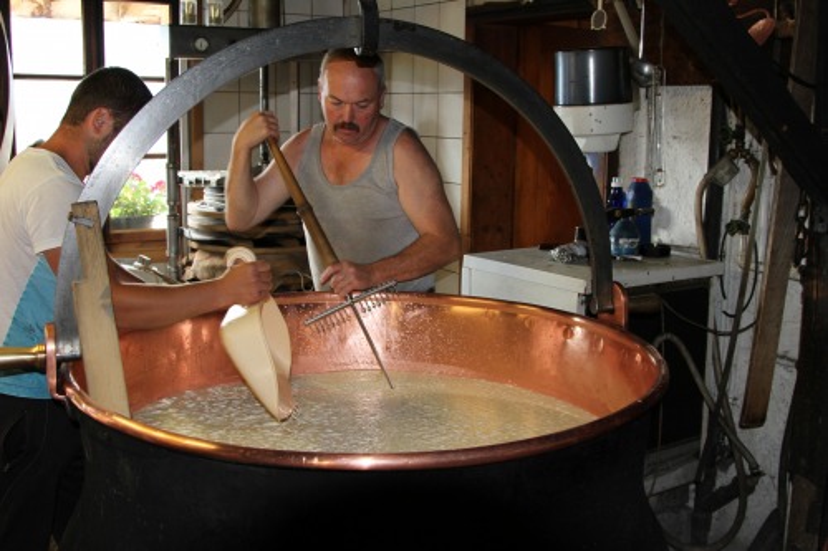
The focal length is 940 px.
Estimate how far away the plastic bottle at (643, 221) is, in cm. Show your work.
Edges: (641, 177), (641, 247)
Actual size ≈ 22.7 cm
Size in pixels = 247 - 177 = 70 px
Distance from the camera = focal length · actual size / size in pixels = 940 · 22.7 / 70 = 304.8 cm
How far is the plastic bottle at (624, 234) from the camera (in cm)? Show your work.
Edges: (624, 217), (624, 257)
Actual size ≈ 12.5 cm
Size in pixels = 257 - 217 = 40 px
Distance from the camera = focal length · actual size / size in pixels = 940 · 12.5 / 40 = 293.8 cm
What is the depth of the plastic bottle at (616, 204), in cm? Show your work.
Edges: (616, 177), (612, 225)
Actual size ≈ 15.8 cm
Size in pixels = √((616 - 612)² + (225 - 177)²) = 48 px
Distance from the camera = focal length · actual size / size in pixels = 940 · 15.8 / 48 = 309.4 cm
